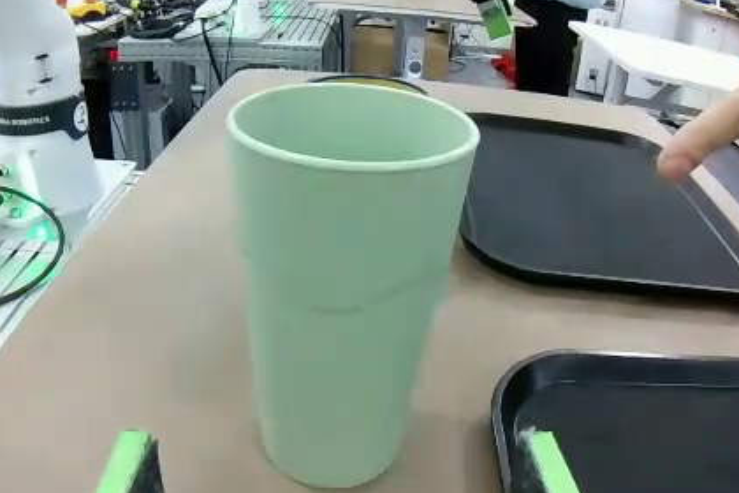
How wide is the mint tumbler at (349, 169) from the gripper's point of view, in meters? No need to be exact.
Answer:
0.07 m
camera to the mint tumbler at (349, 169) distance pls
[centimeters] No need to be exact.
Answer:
18 cm
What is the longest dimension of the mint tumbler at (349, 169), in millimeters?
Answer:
166 mm
